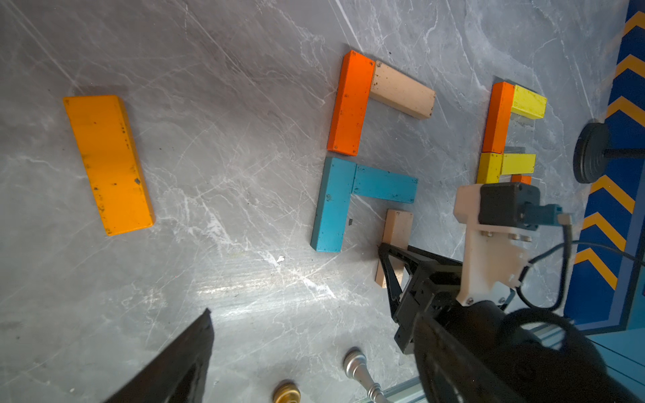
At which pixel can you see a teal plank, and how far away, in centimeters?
(331, 206), 22.6 centimeters

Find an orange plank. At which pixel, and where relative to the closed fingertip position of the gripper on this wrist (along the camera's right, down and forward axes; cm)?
(350,102), offset (3.4, -13.7, 12.4)

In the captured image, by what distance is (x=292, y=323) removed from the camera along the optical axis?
24.3 cm

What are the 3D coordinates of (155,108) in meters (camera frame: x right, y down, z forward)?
(-0.120, -0.063, 0.170)

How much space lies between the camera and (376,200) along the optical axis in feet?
0.87

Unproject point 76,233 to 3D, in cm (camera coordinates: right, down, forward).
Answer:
(-17.2, 2.4, 16.2)

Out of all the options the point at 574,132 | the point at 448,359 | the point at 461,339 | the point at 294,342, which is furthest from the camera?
the point at 574,132

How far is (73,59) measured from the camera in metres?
0.15

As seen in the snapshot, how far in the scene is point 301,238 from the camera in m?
0.23

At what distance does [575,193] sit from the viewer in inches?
18.64

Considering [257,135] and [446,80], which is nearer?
[257,135]

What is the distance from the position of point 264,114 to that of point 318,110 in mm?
53

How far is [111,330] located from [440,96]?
1.317ft

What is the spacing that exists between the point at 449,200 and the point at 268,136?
0.865ft

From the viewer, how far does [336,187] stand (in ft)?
0.74

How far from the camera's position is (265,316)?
0.23 metres

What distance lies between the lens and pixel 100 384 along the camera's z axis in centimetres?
18.1

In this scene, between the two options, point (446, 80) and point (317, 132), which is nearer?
point (317, 132)

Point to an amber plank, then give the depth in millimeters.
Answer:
(108,164), 153 millimeters

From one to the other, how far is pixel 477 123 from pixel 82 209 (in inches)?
17.37

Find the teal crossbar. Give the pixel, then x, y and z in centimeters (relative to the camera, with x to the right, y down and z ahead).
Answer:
(383, 187), at (7.6, -1.1, 24.9)

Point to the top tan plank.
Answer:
[401,92]
